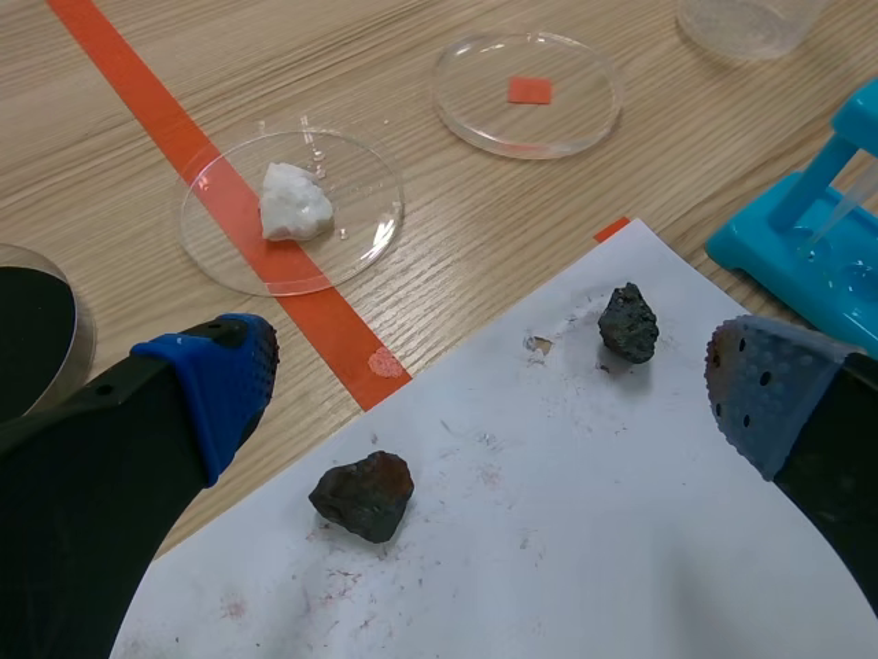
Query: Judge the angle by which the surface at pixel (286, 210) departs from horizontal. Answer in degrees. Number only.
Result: 26
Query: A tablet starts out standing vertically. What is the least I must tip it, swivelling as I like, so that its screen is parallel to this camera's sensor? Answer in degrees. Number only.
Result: 59
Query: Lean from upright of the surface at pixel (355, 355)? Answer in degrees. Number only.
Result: 90
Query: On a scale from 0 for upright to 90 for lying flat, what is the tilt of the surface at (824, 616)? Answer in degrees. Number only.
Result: 90
